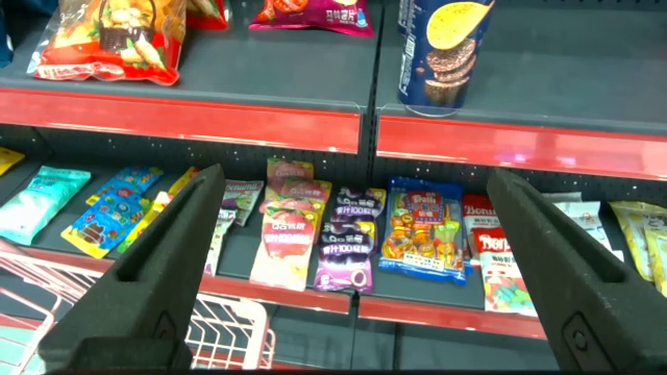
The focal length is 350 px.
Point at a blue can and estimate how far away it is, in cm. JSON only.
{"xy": [448, 22], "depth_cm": 26.8}
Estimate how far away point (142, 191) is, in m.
0.822
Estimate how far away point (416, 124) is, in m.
0.329
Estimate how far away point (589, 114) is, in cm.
32.4
